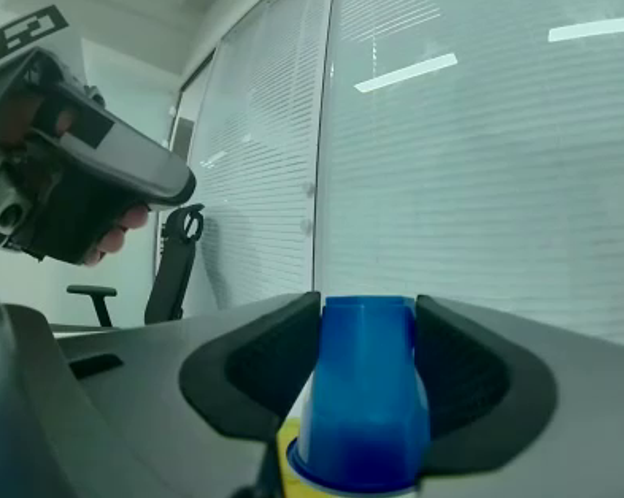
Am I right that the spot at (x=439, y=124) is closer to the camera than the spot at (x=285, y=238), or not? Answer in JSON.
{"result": true}

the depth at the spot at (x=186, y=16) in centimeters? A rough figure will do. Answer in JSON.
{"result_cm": 182}

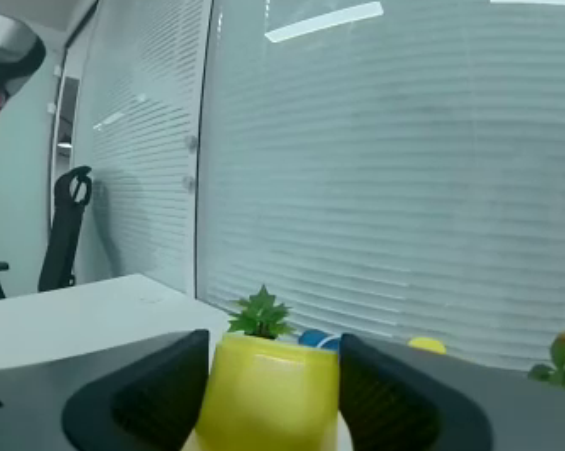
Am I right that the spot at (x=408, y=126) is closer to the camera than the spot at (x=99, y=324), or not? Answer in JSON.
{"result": true}

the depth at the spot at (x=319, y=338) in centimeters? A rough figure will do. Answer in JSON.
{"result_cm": 36}

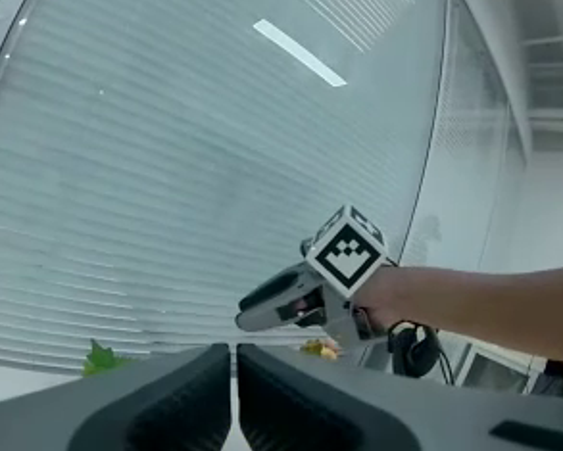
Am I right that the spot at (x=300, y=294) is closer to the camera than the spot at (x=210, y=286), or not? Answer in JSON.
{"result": true}

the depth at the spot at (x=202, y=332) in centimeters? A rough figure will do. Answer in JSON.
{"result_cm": 55}

